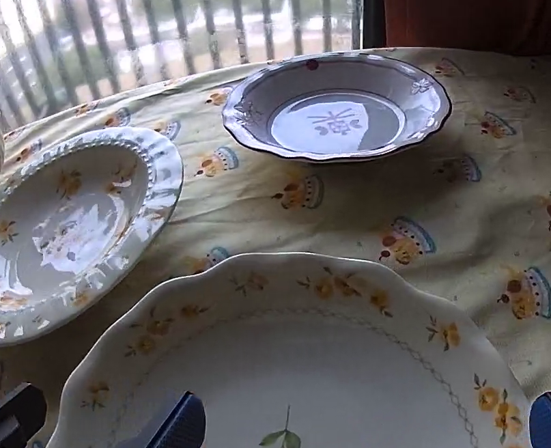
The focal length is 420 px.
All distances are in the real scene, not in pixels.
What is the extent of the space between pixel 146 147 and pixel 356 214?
16.6 centimetres

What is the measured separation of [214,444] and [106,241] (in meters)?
0.164

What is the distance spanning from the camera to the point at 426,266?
0.229m

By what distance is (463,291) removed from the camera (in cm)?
21.4

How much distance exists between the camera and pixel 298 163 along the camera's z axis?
0.317 m

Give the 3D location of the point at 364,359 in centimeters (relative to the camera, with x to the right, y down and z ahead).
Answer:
(4.0, 6.3, 18.5)

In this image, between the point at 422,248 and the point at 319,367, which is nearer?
the point at 319,367

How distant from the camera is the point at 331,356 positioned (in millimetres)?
191

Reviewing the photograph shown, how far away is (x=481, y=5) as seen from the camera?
1.281 ft

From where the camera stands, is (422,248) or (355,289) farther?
(422,248)

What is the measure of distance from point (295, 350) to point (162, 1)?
0.591 metres

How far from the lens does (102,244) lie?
279 millimetres

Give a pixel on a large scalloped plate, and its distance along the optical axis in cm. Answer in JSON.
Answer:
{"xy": [343, 356], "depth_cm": 18.9}

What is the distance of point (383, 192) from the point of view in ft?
0.919

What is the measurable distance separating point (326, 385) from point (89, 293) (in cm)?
13.6

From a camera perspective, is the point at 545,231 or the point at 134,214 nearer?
the point at 545,231

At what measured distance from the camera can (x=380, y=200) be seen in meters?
0.276

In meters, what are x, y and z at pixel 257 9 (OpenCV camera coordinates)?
(-0.042, -0.330, 0.593)
